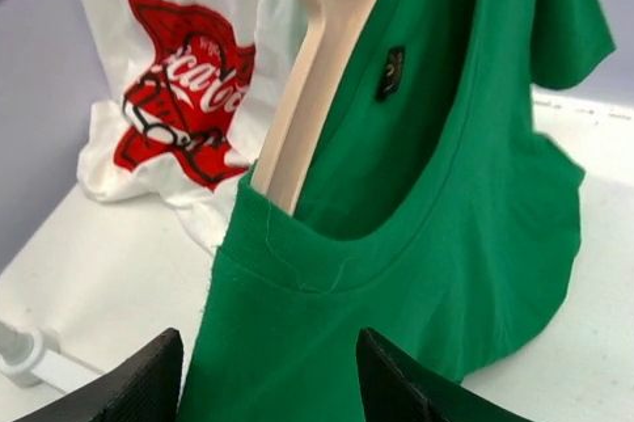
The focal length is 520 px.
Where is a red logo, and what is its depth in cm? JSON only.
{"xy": [181, 105], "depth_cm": 60.9}
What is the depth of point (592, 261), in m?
0.44
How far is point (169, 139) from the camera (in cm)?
61.9
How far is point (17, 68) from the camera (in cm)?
62.7
